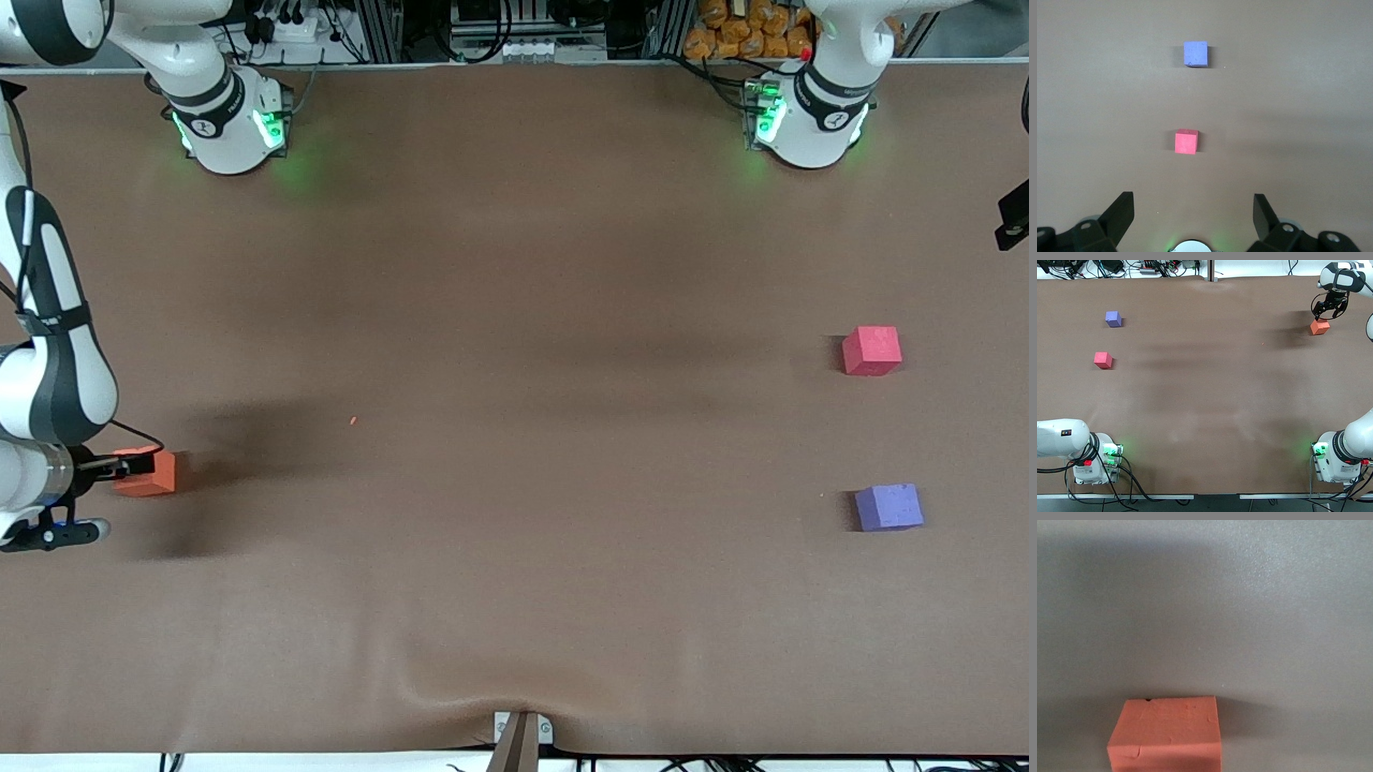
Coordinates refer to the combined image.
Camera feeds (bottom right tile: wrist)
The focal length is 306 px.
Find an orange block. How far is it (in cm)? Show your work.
Pixel: (1168, 762)
Edge pixels: (1111, 766), (1221, 761)
Size in pixels = √((1221 - 1111)² + (766 - 761)²) = 110 px
Real size ≈ 6.0 cm
Depth = focal length · real size / size in pixels = 306 · 6.0 / 110 = 16.7 cm
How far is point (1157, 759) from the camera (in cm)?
16.4
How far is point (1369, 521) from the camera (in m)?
0.181
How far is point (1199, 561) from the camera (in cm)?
18.9
